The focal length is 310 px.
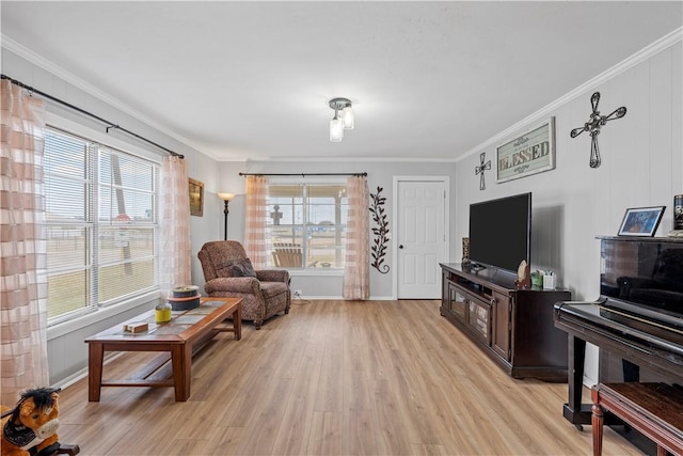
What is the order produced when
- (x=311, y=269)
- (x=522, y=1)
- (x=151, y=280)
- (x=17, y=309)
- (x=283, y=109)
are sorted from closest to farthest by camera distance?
(x=522, y=1) → (x=17, y=309) → (x=283, y=109) → (x=151, y=280) → (x=311, y=269)

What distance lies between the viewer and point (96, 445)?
1728mm

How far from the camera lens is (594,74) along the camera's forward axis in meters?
2.27

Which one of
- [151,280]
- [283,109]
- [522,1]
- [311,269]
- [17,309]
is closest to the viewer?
[522,1]

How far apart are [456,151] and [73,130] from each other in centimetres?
438

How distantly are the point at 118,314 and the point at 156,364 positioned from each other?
0.69m

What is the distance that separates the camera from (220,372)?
8.45 ft

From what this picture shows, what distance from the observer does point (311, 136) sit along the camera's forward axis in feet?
12.7

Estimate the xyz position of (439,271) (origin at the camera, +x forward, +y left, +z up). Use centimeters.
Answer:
(512, -160, -72)

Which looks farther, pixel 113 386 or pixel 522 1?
pixel 113 386

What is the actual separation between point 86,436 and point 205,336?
4.88ft

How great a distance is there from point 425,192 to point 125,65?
4153 mm

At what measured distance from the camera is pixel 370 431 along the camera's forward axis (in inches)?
72.5

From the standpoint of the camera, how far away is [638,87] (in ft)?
6.73

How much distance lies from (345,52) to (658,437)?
2438mm

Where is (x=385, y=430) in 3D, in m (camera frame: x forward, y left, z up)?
(1.85, -0.26, -1.20)

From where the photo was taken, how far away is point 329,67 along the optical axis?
7.15 feet

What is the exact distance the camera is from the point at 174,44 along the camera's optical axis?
190 centimetres

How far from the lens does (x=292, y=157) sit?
16.5ft

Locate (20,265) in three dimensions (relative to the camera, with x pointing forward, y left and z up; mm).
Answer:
(1859, 1913, -223)

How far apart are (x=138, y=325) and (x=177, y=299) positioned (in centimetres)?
57

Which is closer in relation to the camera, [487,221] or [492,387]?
[492,387]

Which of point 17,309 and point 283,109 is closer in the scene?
point 17,309
